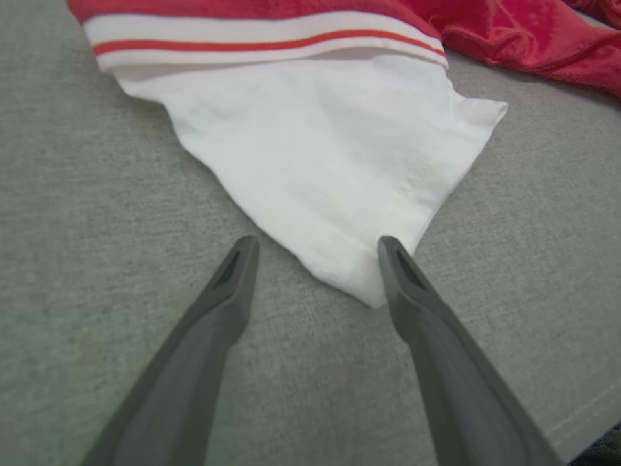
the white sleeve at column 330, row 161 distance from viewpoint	12.4 centimeters
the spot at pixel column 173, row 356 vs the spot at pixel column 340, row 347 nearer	The spot at pixel column 173, row 356
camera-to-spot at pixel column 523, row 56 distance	18.1 centimeters
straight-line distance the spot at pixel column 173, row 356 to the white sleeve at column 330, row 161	8.6 centimeters
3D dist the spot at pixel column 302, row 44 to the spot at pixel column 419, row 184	8.2 centimeters
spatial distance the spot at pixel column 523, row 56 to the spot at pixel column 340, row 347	20.6 centimeters
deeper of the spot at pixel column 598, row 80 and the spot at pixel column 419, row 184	The spot at pixel column 598, row 80
